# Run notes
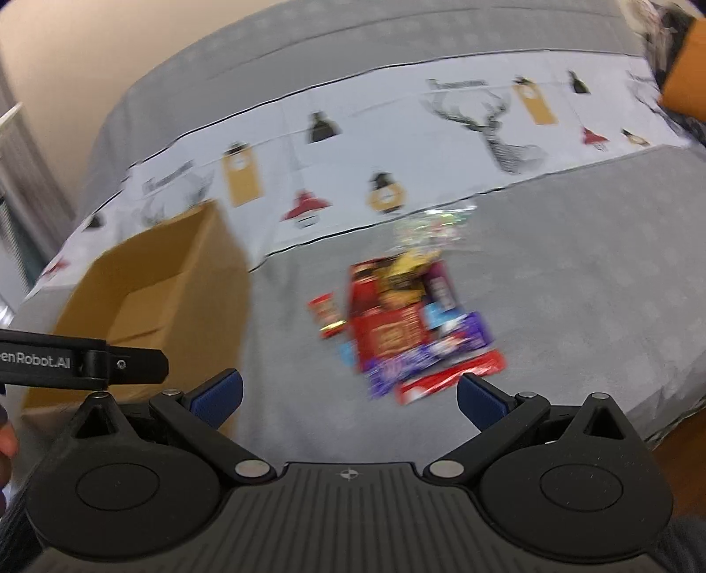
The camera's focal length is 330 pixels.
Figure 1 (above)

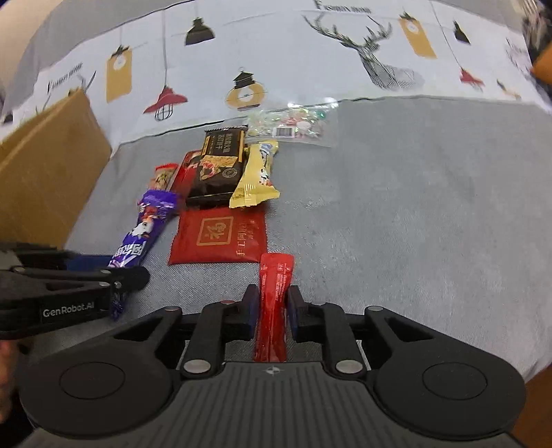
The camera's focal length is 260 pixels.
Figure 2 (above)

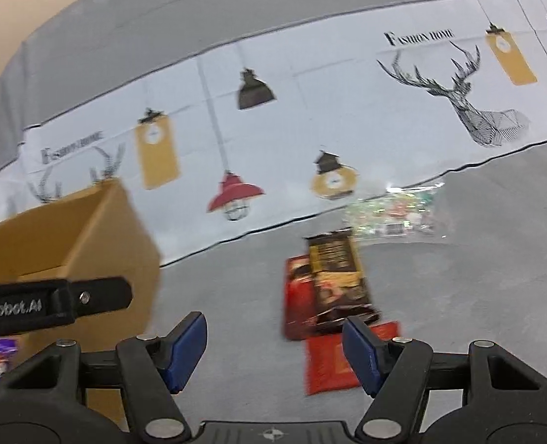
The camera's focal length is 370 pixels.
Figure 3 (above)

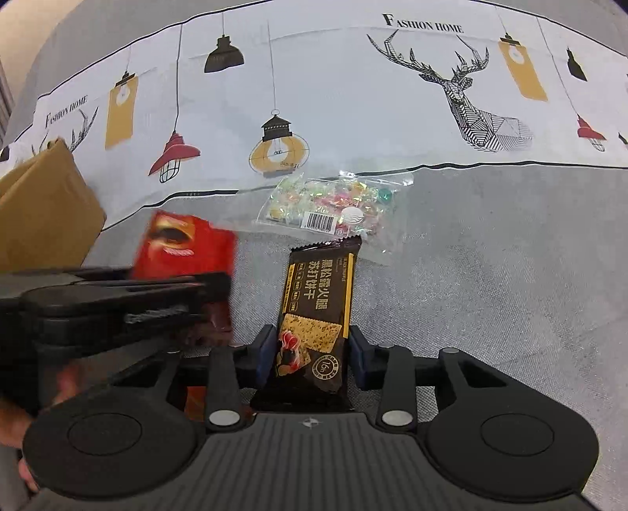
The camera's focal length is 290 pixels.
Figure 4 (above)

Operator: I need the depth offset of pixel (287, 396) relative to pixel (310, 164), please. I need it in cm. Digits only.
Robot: -16.9
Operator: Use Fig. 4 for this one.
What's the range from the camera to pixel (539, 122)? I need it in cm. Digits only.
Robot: 28.0
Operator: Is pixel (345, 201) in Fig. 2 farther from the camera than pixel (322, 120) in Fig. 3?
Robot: no
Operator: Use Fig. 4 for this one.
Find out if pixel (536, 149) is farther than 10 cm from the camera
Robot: yes
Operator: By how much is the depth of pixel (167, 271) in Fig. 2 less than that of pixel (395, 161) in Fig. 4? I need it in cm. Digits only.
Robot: 8.6
